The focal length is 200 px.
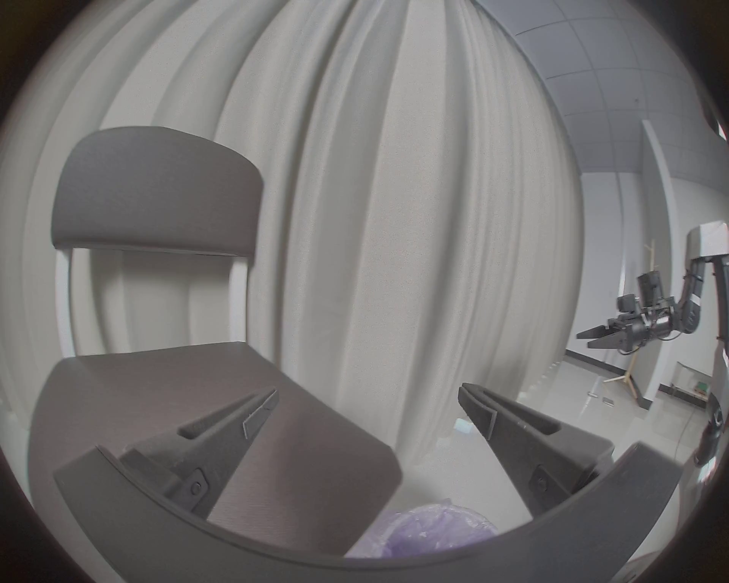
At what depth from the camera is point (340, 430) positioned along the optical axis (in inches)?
7.45

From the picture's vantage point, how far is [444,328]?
430mm

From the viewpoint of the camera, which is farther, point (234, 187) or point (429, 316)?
point (429, 316)

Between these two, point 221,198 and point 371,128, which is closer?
point 221,198

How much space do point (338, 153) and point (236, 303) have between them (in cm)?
33.3

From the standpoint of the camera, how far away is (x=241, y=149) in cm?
31.5

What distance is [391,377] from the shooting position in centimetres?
39.0

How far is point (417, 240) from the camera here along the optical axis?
0.368 meters

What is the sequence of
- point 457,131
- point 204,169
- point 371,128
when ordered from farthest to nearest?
point 457,131 > point 371,128 > point 204,169

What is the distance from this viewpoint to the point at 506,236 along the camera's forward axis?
575mm

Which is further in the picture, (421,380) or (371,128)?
(421,380)

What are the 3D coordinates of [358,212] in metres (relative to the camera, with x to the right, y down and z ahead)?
(-0.008, -0.148, 0.350)

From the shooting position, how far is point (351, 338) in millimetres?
407

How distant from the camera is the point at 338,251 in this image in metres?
0.319

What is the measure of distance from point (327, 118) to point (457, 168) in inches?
12.75

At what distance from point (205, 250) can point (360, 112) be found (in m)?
0.362

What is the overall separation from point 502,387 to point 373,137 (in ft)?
3.407

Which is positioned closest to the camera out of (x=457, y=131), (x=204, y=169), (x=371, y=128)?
(x=204, y=169)

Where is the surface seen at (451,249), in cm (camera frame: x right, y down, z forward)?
(20.3, -9.8, 42.3)

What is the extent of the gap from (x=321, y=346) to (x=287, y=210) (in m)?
0.242

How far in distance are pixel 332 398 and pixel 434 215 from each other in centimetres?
44.7

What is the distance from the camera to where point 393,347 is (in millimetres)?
387

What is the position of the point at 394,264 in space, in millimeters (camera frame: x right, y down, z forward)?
(61, -54, 379)
